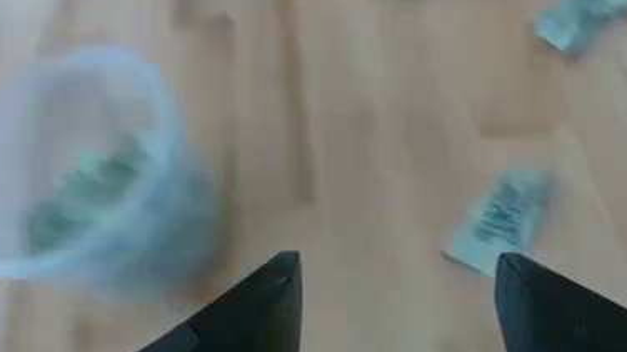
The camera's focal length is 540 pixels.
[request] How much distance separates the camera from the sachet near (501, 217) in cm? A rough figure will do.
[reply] 24
